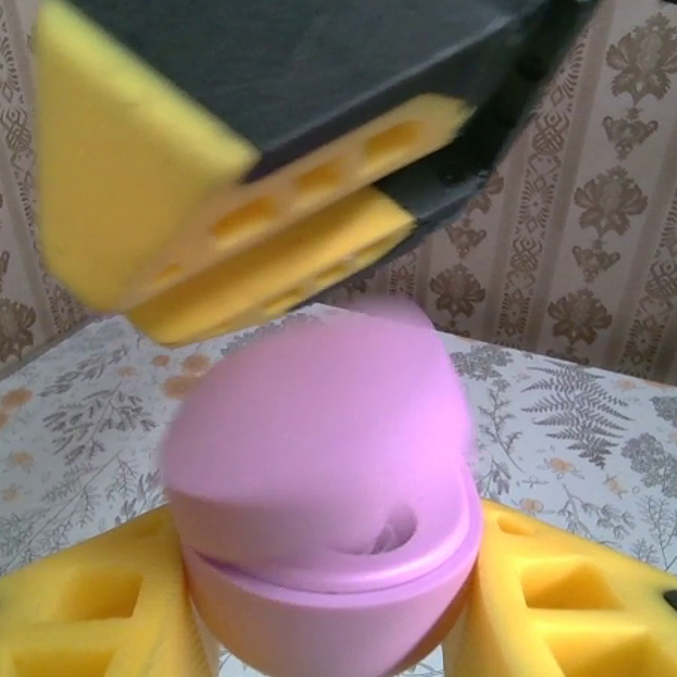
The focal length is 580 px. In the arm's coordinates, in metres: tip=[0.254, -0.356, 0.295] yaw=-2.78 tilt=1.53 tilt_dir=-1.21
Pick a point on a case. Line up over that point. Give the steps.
Case: at (327, 513)
Going straight down, the gripper lands at: (327, 532)
Error right in the image ≈ 0.000 m
Error up in the image ≈ -0.020 m (measured in the arm's xy plane; from this camera angle, the point appears above the landing spot)
Image right, in the arm's axes = (cos(yaw), sin(yaw)) = (cos(-2.78), sin(-2.78)) = (-0.935, -0.354)
Image up, in the arm's axes = (-sin(yaw), cos(yaw)) = (0.354, -0.935)
Move = error right × image right + error up × image up = 0.000 × (-0.935, -0.354) + (-0.020) × (0.354, -0.935) = (-0.007, 0.019) m
Target = tip + move = (0.254, -0.356) + (-0.007, 0.019) = (0.247, -0.337) m
Length of the move = √((-0.007)² + 0.019²) = 0.02025 m
Lined up to begin with (within 0.02 m)? 0.02025 ≥ 0.02, so no
